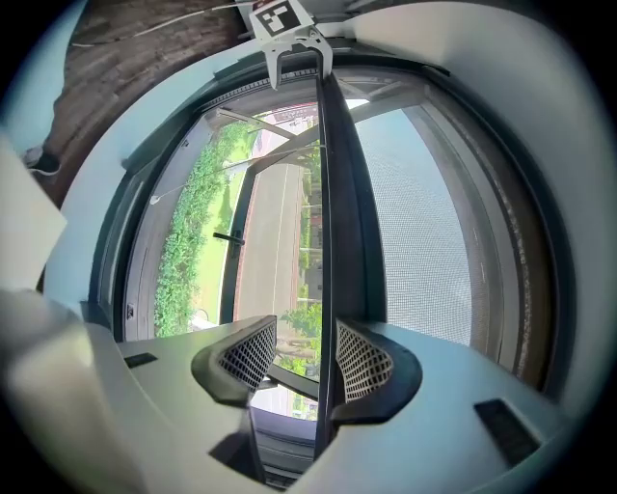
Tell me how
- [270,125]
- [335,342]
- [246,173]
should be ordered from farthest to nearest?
[246,173], [270,125], [335,342]

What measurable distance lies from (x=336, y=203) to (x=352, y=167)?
0.139ft

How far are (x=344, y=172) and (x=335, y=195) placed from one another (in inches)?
1.06

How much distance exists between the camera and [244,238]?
564 mm

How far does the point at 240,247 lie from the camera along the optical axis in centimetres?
54.9

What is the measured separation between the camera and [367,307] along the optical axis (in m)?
0.105

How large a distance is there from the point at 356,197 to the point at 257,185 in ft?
2.055

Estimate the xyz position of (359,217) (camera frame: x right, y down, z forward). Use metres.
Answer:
(0.044, -0.024, 0.119)

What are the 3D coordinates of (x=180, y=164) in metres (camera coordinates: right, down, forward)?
(-0.392, -0.252, 0.331)

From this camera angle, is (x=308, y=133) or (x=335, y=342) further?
(x=308, y=133)

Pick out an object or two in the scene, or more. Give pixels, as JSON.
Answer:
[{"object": "grey mesh", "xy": [424, 242]}, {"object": "bar", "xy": [329, 242]}]

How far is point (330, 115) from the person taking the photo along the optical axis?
151 mm

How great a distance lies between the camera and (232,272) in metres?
0.520

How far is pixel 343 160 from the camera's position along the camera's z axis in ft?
0.424

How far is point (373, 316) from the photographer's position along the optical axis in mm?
102

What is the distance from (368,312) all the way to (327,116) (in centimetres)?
22.6

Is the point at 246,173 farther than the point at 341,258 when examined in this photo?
Yes

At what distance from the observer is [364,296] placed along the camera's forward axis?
10.7cm
